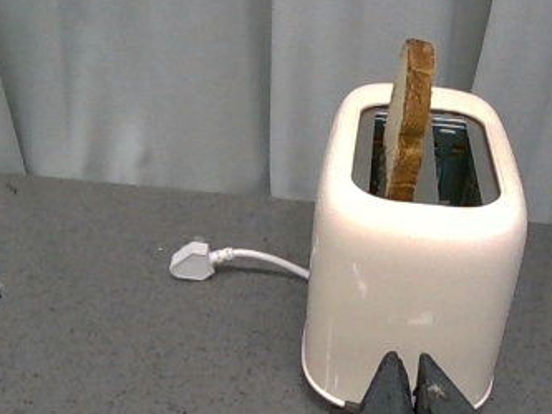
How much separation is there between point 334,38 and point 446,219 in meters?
0.306

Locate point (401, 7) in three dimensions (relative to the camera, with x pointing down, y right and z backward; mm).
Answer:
(-178, 113, -597)

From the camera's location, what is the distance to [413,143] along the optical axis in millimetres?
370

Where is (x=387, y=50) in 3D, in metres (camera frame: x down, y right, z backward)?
(-0.144, 0.104, -0.618)

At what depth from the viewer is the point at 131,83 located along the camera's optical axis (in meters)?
0.690

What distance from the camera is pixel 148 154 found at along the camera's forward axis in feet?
2.383

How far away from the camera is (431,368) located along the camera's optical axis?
9.0 cm

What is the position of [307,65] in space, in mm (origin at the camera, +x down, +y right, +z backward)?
(-133, 31, -638)

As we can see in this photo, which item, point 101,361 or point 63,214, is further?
point 63,214

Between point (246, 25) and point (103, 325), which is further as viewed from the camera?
point (246, 25)

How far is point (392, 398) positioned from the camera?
0.084m

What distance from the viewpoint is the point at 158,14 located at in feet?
2.102

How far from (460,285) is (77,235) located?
399mm

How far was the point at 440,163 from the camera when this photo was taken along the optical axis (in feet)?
1.654

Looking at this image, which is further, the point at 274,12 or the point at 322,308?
the point at 274,12

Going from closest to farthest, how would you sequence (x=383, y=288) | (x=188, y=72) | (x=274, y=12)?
(x=383, y=288), (x=274, y=12), (x=188, y=72)

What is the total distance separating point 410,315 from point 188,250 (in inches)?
9.86

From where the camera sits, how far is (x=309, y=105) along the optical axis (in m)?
0.658

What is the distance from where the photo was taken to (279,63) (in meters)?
0.641

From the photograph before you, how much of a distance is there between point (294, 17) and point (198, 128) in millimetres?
156

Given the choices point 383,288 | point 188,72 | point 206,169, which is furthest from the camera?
point 206,169

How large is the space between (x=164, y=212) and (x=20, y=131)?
195 millimetres

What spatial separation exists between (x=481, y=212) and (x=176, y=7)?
0.386 m
